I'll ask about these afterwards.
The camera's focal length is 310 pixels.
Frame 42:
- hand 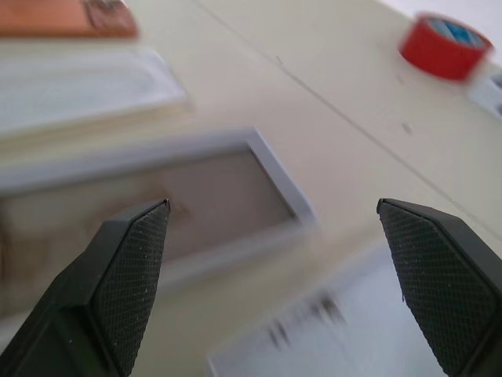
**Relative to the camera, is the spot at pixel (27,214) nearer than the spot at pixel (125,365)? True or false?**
False

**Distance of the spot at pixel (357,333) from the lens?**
Roughly 171 mm

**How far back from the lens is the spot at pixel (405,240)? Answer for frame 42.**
Roughly 86 mm

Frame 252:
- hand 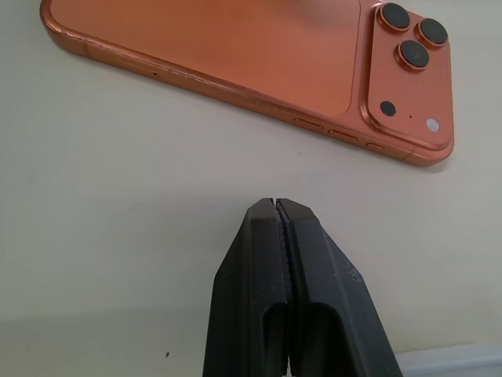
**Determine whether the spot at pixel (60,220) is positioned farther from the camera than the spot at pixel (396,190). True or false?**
False

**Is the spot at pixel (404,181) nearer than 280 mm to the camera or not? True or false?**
True

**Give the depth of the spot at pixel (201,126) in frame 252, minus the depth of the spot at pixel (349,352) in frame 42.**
-57 mm

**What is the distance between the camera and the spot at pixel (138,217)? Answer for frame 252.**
Roughly 95 mm

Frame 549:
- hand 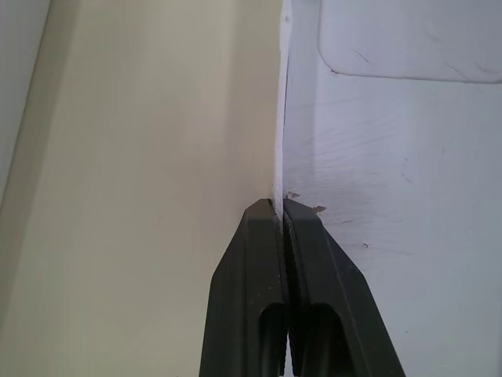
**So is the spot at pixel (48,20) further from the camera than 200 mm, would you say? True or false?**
False

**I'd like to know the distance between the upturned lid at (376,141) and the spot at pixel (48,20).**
Roughly 132 mm

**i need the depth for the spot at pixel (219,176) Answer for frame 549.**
Roughly 109 mm

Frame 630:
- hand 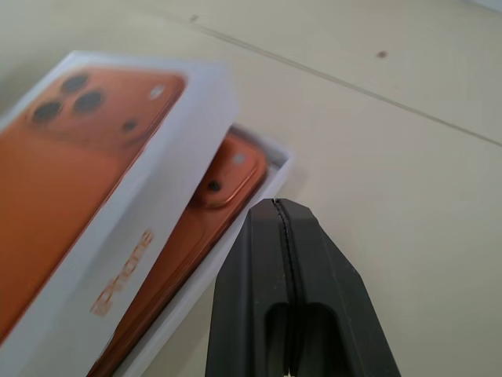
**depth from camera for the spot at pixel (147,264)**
Roughly 116 mm

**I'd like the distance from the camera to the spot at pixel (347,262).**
Roughly 68 mm

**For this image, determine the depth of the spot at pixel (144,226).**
Roughly 113 mm

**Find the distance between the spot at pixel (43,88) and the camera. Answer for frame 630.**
Roughly 166 mm

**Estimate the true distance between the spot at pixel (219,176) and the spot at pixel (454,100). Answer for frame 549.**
Roughly 88 mm

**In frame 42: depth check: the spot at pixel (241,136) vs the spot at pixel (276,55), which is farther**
The spot at pixel (276,55)

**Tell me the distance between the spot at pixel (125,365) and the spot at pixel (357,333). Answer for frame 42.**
Roughly 144 mm

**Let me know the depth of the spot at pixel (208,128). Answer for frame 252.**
Roughly 107 mm

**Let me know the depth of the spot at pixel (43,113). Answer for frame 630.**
Roughly 153 mm

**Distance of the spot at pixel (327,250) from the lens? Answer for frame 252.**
Roughly 67 mm

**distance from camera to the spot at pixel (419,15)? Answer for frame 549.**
Roughly 112 mm

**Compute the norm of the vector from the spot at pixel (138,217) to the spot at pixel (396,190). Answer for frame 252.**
Roughly 95 mm

